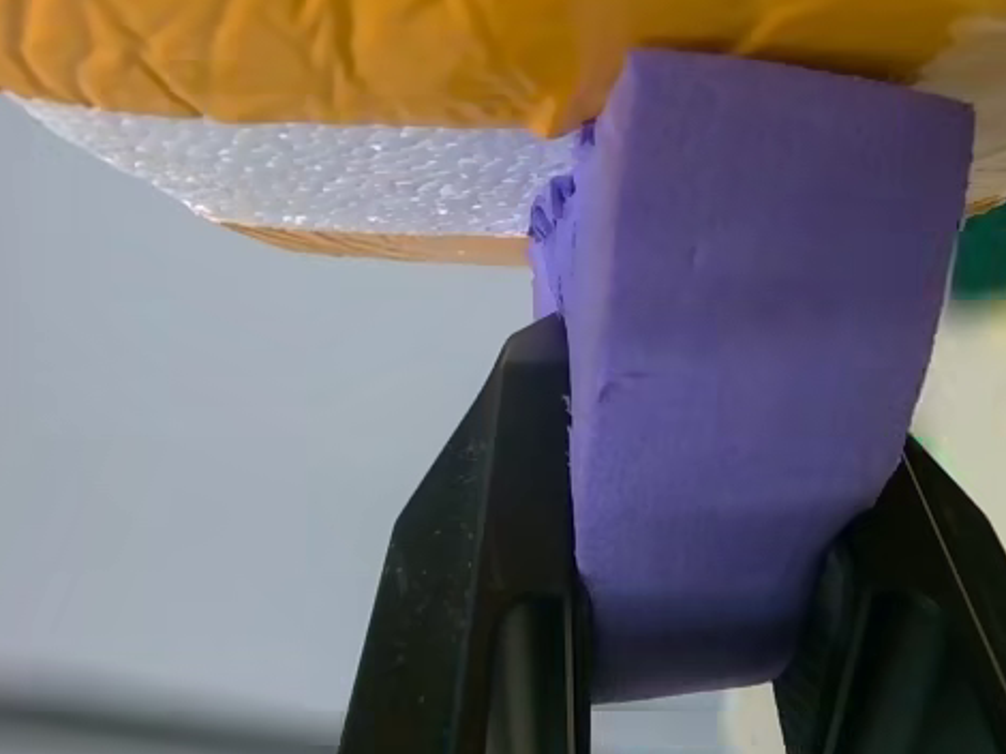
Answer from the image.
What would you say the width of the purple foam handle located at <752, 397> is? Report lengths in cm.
Looks like 2.6 cm.
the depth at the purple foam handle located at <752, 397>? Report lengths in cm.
I'd estimate 5.9 cm.
